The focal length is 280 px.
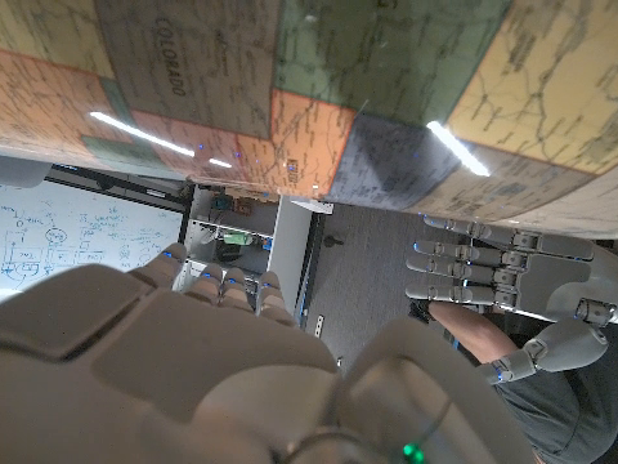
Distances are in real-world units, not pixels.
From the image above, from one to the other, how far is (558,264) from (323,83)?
336 millimetres

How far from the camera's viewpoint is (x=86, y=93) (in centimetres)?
11.3

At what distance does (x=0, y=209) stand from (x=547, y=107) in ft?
6.60

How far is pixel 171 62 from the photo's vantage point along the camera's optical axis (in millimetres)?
99

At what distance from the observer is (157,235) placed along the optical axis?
200.7 centimetres

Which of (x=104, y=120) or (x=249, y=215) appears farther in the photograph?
(x=249, y=215)

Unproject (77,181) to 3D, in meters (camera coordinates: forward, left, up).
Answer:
(1.591, 1.324, 0.268)

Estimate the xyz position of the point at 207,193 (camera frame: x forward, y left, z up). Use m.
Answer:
(2.355, 0.848, 0.291)

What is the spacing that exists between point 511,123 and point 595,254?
0.31 meters

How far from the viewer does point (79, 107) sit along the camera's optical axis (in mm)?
121

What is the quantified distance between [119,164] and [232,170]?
0.247ft

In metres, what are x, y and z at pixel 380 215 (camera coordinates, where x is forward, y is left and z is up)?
(2.026, -0.497, 0.103)

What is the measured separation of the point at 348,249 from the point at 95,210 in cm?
163.5

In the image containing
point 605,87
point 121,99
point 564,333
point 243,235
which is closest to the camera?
point 605,87

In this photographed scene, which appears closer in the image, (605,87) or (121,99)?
(605,87)

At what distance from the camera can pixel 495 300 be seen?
1.074ft

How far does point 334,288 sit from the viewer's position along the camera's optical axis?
209.2 cm

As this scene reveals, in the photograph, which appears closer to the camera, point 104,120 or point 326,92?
point 326,92

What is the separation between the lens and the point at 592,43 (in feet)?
0.26

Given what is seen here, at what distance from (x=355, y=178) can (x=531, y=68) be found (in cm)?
6.6

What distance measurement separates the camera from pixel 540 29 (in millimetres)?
79

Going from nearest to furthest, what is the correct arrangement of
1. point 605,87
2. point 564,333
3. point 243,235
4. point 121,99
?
point 605,87 < point 121,99 < point 564,333 < point 243,235

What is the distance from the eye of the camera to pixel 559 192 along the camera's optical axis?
0.12m
